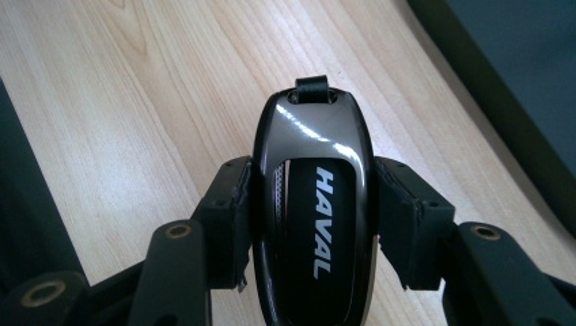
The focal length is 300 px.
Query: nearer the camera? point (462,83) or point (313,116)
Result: point (313,116)
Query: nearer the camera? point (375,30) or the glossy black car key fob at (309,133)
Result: the glossy black car key fob at (309,133)
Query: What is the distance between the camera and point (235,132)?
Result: about 18.8 centimeters
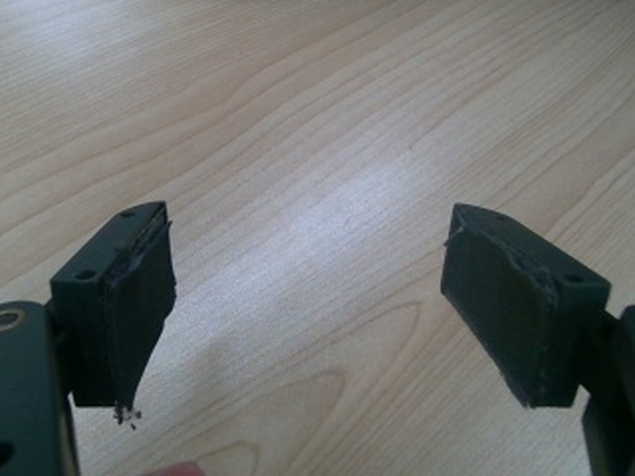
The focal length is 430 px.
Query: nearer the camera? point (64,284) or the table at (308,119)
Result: point (64,284)
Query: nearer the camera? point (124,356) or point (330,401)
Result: point (124,356)
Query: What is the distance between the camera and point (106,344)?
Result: about 7.1 centimeters
